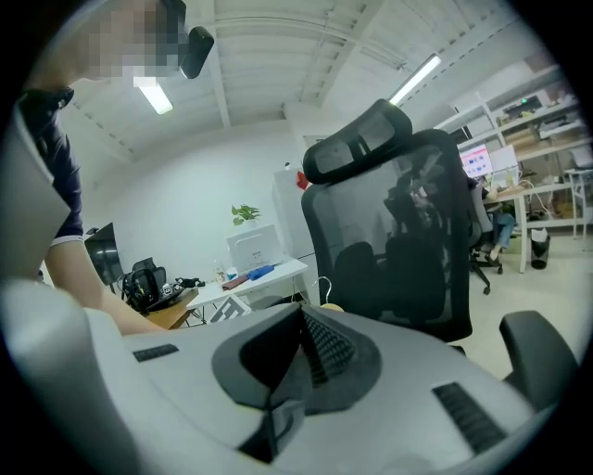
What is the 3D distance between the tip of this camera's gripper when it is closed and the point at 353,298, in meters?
0.36

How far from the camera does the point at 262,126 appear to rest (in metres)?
1.70

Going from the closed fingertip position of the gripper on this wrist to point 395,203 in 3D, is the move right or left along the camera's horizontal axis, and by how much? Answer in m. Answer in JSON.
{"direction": "right", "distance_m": 0.256}

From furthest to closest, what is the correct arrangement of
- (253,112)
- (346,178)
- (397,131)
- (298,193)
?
(253,112)
(298,193)
(346,178)
(397,131)

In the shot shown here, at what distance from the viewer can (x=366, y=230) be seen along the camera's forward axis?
0.37 m

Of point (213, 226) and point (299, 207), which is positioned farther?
point (213, 226)

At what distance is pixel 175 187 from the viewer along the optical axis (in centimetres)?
143.5

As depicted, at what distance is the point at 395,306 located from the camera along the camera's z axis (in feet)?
0.99

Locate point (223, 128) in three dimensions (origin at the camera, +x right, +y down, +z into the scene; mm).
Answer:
(-1072, -1537, 1570)

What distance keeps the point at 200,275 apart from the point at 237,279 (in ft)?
4.19

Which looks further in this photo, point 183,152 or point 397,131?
point 183,152

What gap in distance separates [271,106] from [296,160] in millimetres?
973

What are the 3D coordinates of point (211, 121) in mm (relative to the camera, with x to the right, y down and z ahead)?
(-1252, -1654, 1482)

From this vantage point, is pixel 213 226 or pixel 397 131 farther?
pixel 213 226

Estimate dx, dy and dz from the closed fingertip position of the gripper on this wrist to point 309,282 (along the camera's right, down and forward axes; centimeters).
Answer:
(11.3, 38.6, 116.9)

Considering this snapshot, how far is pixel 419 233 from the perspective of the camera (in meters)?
0.27

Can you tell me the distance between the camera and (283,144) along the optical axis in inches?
69.37

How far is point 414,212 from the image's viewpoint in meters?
0.28

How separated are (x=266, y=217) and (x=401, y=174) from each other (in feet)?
5.20

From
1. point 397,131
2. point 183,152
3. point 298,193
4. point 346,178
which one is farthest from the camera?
point 183,152

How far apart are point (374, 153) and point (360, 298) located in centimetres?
42.0

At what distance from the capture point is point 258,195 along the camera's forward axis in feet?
5.58

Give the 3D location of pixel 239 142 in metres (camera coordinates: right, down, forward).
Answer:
(-0.811, -1.282, 1.628)

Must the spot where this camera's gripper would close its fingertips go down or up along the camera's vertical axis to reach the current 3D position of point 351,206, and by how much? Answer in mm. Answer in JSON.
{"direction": "up", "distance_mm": 143}

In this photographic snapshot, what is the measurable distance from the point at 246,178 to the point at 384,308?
186.9 centimetres

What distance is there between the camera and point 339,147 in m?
0.40

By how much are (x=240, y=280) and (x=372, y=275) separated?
60.4 cm
